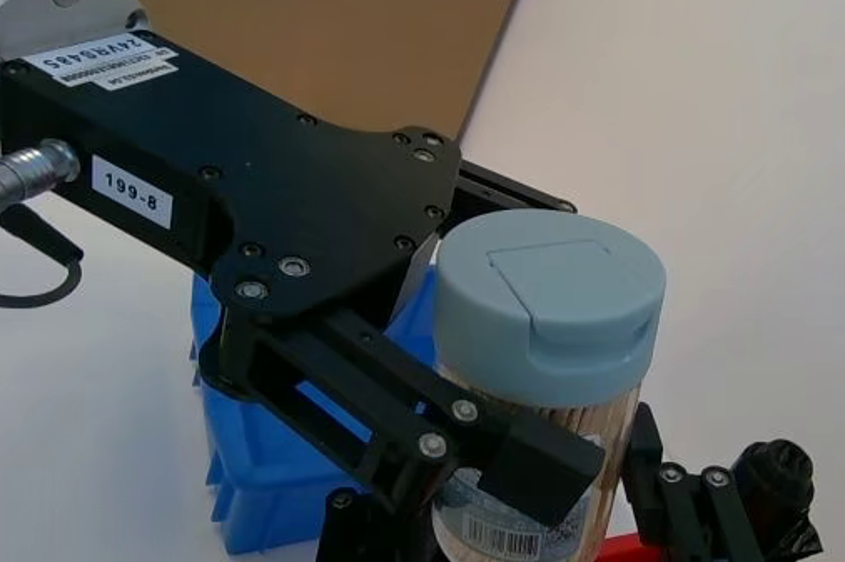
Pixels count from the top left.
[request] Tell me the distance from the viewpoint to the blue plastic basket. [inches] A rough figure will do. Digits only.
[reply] 12
